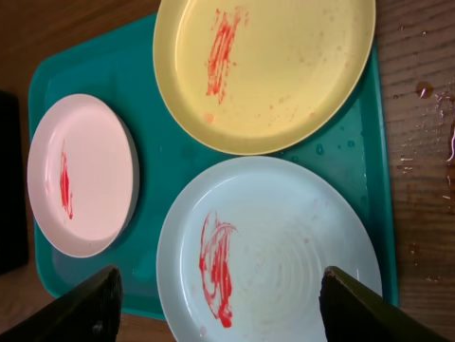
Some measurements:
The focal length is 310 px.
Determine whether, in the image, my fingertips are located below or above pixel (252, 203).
In the image, the fingertips are below pixel (252, 203).
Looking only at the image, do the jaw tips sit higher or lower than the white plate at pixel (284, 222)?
In the image, the jaw tips appear lower than the white plate at pixel (284, 222).
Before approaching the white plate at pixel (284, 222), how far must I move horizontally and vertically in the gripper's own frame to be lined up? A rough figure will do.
It's 2in to the right and 3in down.
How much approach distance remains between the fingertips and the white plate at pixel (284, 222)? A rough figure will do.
Roughly 5in ahead of the tips.
